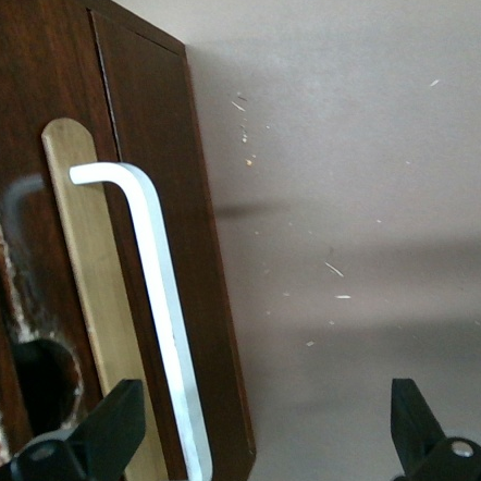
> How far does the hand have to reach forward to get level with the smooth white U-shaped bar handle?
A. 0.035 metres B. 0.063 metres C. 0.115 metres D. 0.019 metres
D. 0.019 metres
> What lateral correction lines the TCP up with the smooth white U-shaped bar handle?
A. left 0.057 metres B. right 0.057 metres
A. left 0.057 metres
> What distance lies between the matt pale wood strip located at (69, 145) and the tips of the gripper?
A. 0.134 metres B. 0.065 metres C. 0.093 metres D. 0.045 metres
A. 0.134 metres
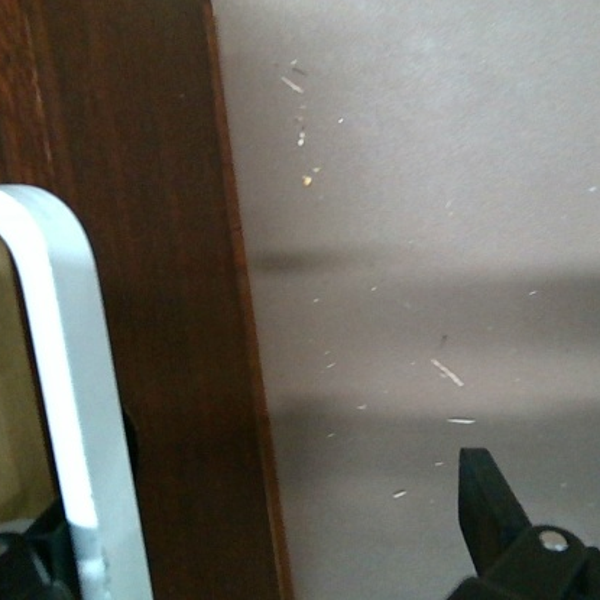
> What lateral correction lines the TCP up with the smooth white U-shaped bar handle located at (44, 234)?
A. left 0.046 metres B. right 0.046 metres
A. left 0.046 metres
